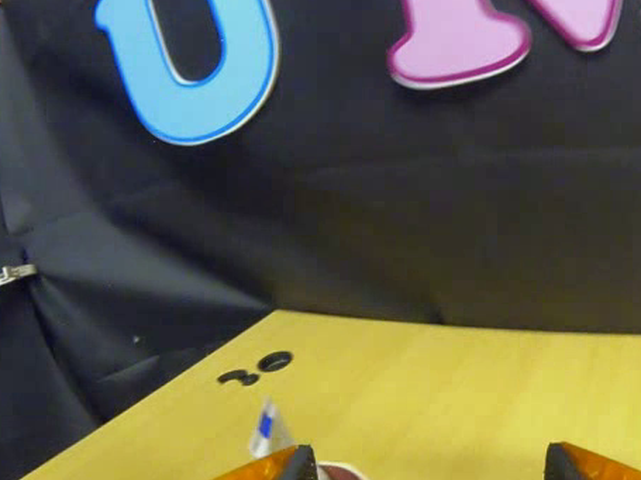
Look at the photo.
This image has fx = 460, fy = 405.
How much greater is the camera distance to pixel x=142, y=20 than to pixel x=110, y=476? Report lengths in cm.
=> 11.0
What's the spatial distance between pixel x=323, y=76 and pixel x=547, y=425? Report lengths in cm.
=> 42.7
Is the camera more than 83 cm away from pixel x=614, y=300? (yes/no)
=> no
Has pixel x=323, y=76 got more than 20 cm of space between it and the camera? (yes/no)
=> yes
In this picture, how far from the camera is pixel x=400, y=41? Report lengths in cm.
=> 36.7
